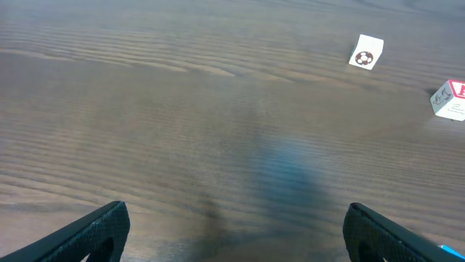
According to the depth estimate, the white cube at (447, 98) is 0.256 m from the camera.
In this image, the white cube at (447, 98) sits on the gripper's right.
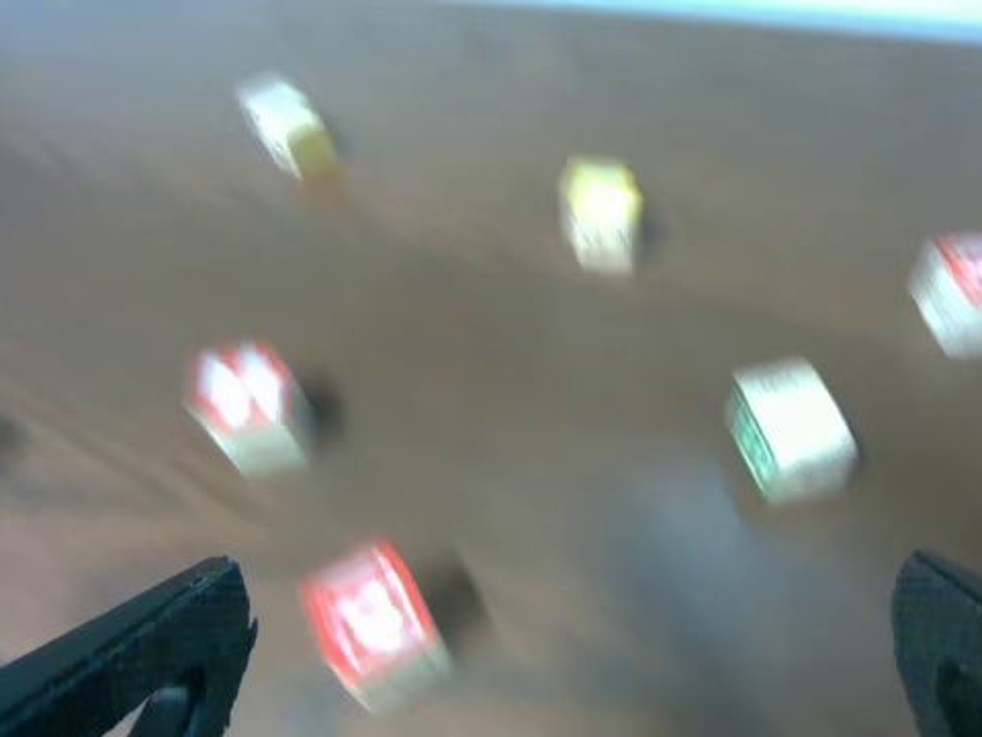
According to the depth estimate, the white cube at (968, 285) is 0.283 m from the camera.
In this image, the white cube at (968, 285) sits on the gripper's right.
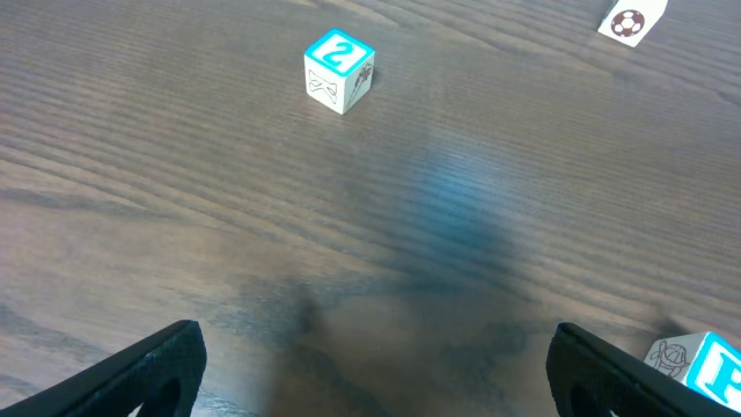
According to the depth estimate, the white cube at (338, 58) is 0.206 m from the camera.
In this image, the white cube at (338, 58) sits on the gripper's left.
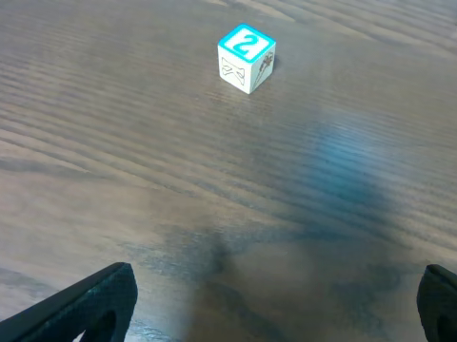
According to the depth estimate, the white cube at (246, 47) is 0.206 m from the camera.
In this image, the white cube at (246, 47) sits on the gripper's left.
